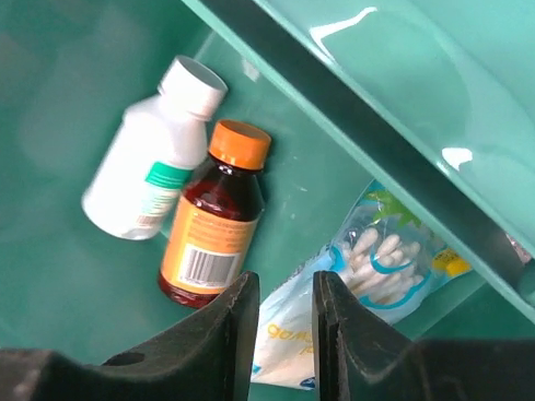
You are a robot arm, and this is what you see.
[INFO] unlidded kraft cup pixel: No unlidded kraft cup in view
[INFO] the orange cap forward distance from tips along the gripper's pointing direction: 8.2cm
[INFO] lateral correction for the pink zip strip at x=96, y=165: Pink zip strip not visible
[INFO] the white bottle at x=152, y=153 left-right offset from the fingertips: 6.8cm to the left
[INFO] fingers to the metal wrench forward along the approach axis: Metal wrench not found
